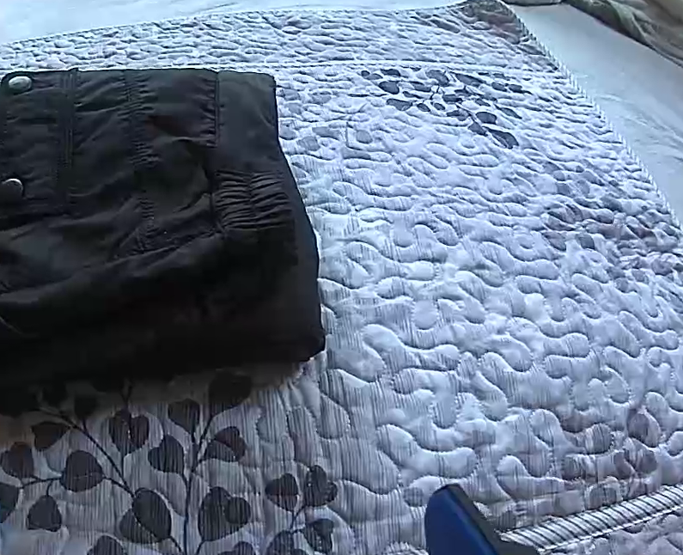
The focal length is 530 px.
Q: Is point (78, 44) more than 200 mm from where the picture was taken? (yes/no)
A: yes
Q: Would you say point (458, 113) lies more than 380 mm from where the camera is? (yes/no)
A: yes
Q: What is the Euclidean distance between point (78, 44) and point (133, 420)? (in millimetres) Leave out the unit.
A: 521
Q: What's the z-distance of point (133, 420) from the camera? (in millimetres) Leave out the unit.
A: 264
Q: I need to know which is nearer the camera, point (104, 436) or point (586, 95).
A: point (104, 436)
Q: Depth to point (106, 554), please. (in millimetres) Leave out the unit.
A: 219
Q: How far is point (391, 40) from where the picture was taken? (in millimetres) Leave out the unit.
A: 614
